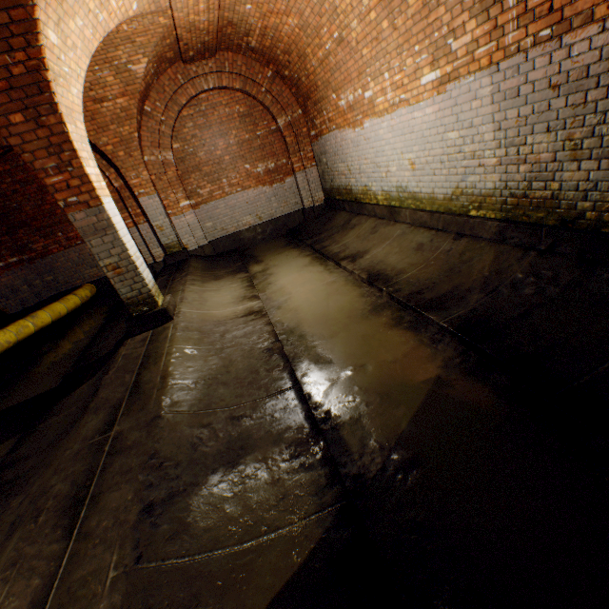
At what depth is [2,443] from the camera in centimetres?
391

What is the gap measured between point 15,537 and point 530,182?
5506 mm

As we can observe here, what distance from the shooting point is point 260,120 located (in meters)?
8.66

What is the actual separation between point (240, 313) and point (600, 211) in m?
4.49

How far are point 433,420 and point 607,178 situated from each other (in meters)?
2.60

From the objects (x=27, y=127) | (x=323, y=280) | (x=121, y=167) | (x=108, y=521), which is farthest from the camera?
(x=121, y=167)

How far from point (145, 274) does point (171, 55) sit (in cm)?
559

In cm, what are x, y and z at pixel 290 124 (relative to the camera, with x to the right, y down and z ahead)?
(-39, -508, 857)

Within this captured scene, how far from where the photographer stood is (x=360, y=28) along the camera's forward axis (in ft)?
15.2

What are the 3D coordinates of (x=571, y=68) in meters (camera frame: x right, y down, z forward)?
(2.27, -2.01, 2.59)

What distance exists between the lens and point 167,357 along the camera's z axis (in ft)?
12.0

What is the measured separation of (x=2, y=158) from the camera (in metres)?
7.58

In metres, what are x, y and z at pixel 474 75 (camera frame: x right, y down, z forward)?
(1.91, -2.57, 3.42)

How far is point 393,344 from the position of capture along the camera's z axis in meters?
3.41

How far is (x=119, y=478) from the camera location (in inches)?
86.9

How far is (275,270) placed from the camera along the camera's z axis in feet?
22.7

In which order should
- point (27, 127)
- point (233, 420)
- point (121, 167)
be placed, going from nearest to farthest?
point (233, 420) → point (27, 127) → point (121, 167)

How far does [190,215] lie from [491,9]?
773 cm

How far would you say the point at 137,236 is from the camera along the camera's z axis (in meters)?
8.59

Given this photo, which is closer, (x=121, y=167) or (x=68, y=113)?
(x=68, y=113)

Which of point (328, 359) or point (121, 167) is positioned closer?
point (328, 359)

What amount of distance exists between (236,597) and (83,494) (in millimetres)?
1360

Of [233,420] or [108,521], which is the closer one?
[108,521]
